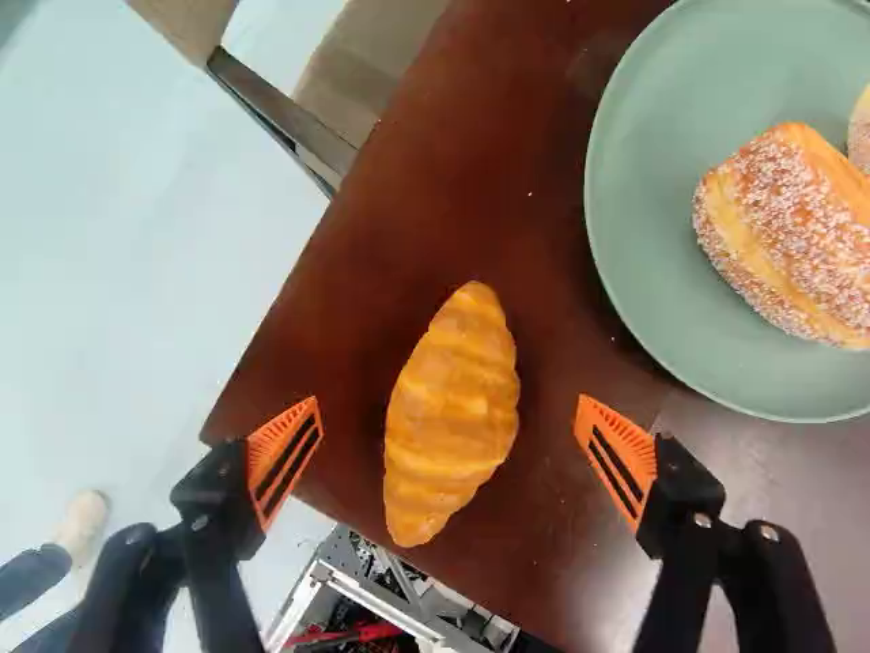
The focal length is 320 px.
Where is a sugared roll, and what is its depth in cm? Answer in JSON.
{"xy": [786, 231], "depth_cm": 14.1}
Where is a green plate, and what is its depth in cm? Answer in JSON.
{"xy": [632, 206], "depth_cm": 18.6}
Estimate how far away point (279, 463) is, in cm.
13.5
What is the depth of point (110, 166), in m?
0.911
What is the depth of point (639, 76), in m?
0.177
